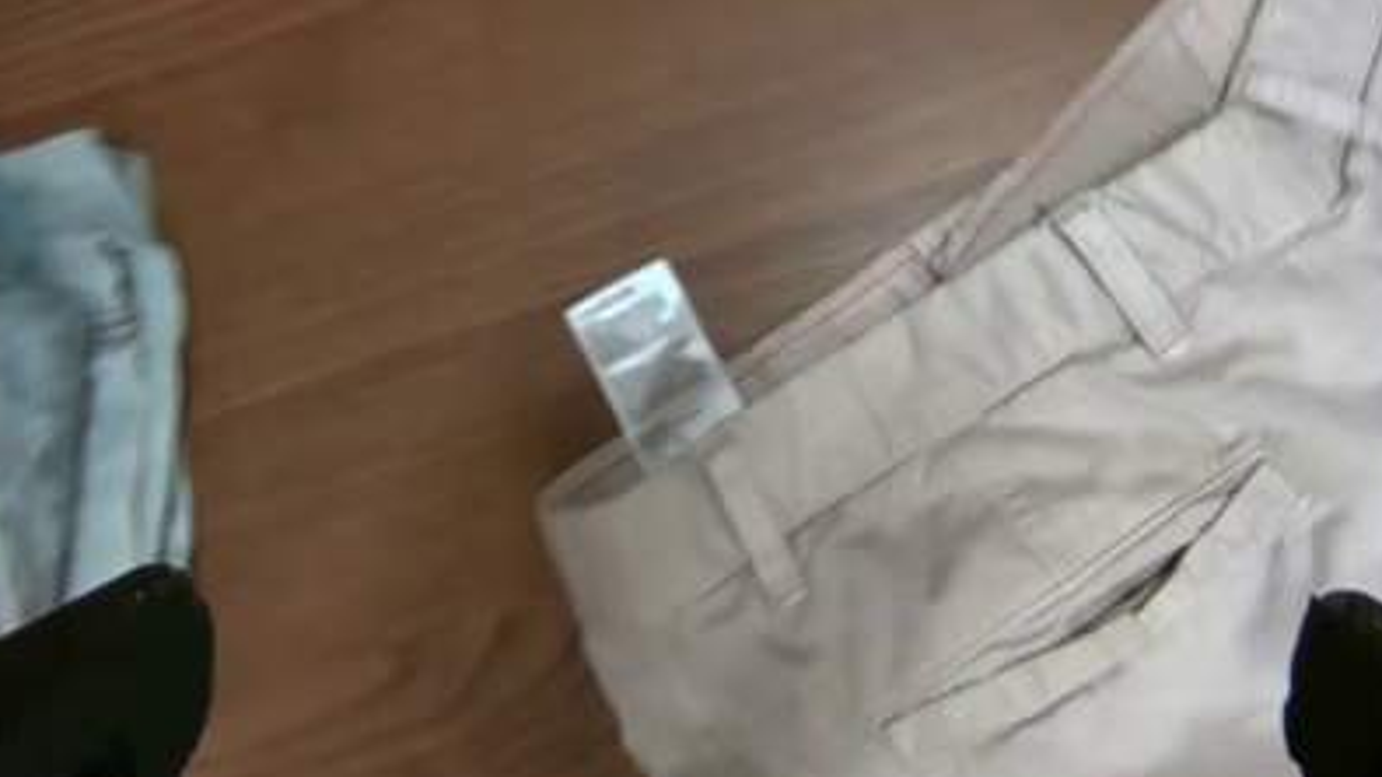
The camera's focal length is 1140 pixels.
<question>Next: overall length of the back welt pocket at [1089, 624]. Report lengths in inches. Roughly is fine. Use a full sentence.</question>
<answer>At its longest, the back welt pocket at [1089, 624] measures roughly 6 in.</answer>
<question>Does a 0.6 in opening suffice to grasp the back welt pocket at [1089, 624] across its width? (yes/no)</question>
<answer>No.</answer>
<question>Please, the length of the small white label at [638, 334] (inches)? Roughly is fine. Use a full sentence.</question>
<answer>The overall length of the small white label at [638, 334] works out to 2 in.</answer>
